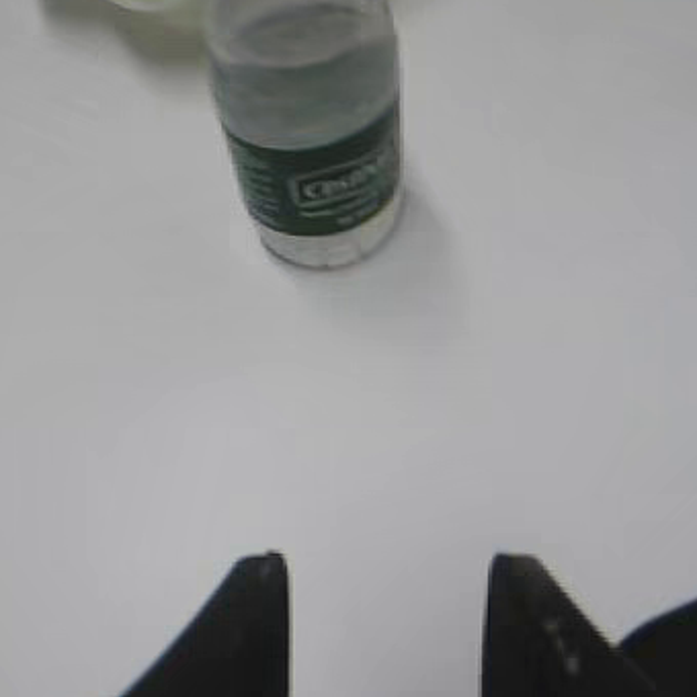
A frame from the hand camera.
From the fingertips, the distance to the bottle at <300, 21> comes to 0.215 metres.
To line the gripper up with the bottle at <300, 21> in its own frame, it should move 0.021 metres left and 0.062 metres up.
